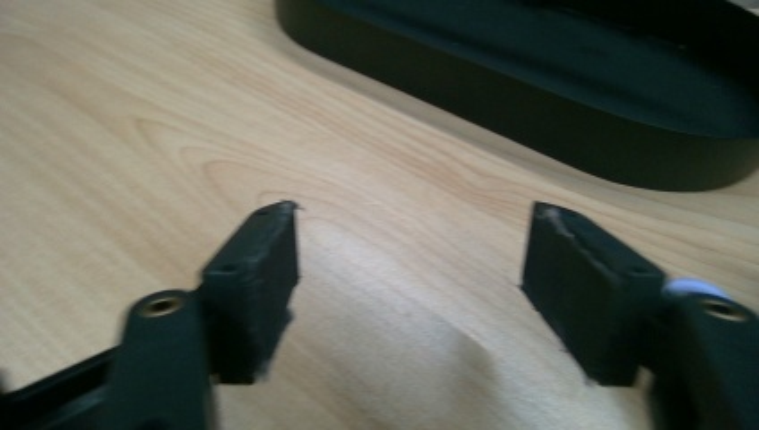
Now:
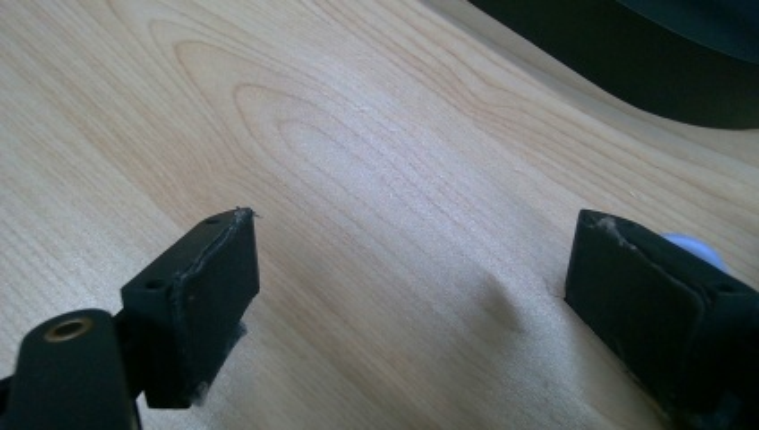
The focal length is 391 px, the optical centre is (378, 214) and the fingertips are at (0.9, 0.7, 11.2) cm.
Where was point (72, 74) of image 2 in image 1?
[111, 195]
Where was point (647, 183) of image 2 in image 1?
[638, 242]
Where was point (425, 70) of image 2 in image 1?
[423, 168]
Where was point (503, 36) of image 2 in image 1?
[486, 136]
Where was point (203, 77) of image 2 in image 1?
[229, 189]
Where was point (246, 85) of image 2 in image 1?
[268, 192]
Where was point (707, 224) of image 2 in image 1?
[702, 272]
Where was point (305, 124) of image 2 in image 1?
[324, 220]
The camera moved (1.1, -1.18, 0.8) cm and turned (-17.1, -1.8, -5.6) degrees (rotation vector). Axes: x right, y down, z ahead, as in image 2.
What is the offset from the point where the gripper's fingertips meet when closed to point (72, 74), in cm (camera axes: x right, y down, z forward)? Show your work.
Match in image 1: (111, 195)
Lens distortion: small
Corrected for the turn = (111, 195) rotated by (17.1, 1.8, 5.6) degrees = (120, 47)
Disparity in x = 120 - 72 = 48 px
Pixels from centre = 120 - 378 = -258 px
Depth = (focal length * move right - pixels from centre * move ahead) / disparity = (391 * 1.1 - (-258) * 0.8) / 48 = (430.1 - (-206.4)) / 48 = 636.5 / 48 = 13.3 cm
Right of the camera ≈ -10.6 cm
Down from the camera ≈ -4.8 cm
Offset = (right, down, depth) - fingertips = (-10.6, -4.8, 13.3) - (0.9, 0.7, 11.2) = (-11.5, -5.5, 2.1) cm
Between the fingers? no
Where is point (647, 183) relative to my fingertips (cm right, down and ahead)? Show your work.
Match in image 1: (638, 242)
Lens distortion: small
Corrected for the turn = (638, 242) rotated by (17.1, 1.8, 5.6) degrees = (662, 150)
Disparity in y = 150 - 183 = -33 px
Pixels from centre = 150 - 214 = -64 px
Depth = (focal length * move down - pixels from centre * move ahead) / disparity = (391 * (-1.18) - (-64) * 0.8) / (-33) = (-461.38 - (-51.2)) / (-33) = -410.18 / (-33) = 12.4 cm
Right of the camera = (x - centre x) * depth / focal length = (647 - 378) * 12.4 / 391 = 8.5 cm
Down from the camera = (y - centre y) * depth / focal length = (183 - 214) * 12.4 / 391 = -1.0 cm
Offset = (right, down, depth) - fingertips = (8.5, -1.0, 12.4) - (0.9, 0.7, 11.2) = (7.6, -1.7, 1.2) cm
Between the fingers? no
